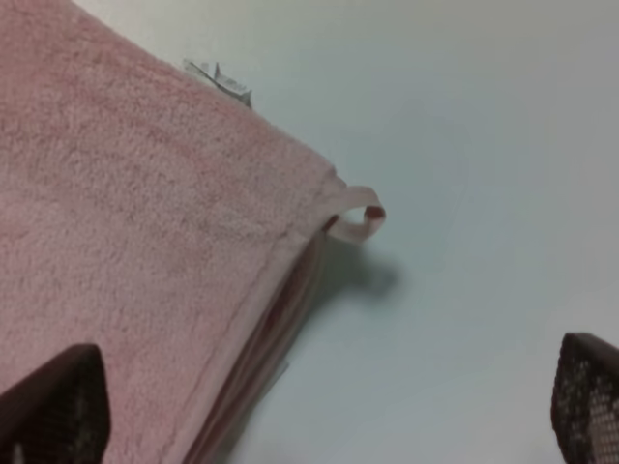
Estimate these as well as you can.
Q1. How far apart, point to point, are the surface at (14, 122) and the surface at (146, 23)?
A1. 70 mm.

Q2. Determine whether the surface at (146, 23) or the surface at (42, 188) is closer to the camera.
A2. The surface at (42, 188).

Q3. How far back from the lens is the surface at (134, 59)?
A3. 215 mm.

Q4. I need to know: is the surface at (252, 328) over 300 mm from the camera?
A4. No.

